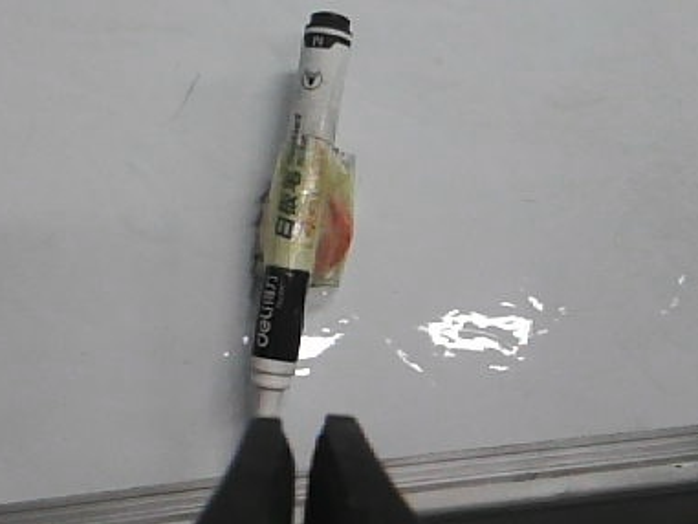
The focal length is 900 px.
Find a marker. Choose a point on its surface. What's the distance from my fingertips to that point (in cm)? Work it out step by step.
Where the fingertips would meet: at (298, 482), depth ~ 11.6 cm
Marker: at (294, 211), depth ~ 27.2 cm
Forward = object depth - fingertip depth = 27.2 - 11.6 = 15.6 cm
Right of the fingertips ~ -0.2 cm
Down from the fingertips ~ -3.7 cm
Total distance = sqrt(forward**2 + right**2 + down**2) = sqrt(15.6**2 + (-0.2)**2 + (-3.7)**2) = 16.0 cm
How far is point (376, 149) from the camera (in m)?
0.302
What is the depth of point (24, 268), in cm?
28.4
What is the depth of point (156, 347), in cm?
28.8
